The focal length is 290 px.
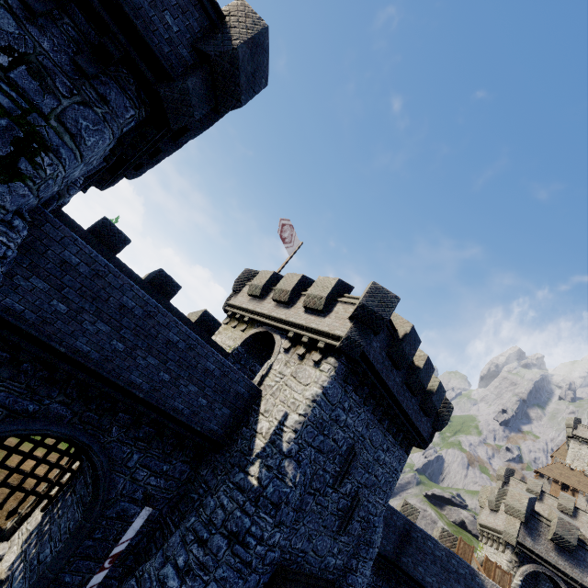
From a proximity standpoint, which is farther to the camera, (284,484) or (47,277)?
(284,484)

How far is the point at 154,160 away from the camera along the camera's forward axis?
1266 cm

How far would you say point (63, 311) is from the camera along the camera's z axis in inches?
316

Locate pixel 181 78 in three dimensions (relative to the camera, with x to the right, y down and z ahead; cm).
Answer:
(-237, -453, 618)

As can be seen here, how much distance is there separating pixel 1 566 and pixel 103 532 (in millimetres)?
4321

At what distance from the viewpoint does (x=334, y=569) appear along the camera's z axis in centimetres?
1324

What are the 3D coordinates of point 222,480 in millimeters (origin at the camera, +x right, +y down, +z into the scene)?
(-2647, 6916, 10930)

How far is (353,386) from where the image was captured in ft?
41.0

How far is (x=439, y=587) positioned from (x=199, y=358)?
21.0 m

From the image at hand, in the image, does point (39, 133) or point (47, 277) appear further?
point (47, 277)

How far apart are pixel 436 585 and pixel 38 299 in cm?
2561

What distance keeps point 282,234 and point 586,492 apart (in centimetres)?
5666

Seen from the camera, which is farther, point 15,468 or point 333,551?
point 333,551

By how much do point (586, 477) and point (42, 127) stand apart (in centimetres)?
6789

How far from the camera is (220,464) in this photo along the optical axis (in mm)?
11469

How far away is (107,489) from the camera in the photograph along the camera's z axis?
961 cm

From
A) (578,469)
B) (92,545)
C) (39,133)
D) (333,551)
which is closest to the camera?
(39,133)

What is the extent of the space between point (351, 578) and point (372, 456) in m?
5.56

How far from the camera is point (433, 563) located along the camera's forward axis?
1848cm

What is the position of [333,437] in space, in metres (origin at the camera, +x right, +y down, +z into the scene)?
(1.59, 5.87, 12.00)

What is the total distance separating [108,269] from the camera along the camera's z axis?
8.61 metres

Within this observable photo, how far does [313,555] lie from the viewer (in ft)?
39.7

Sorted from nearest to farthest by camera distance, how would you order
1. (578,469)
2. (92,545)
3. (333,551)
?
(92,545) < (333,551) < (578,469)
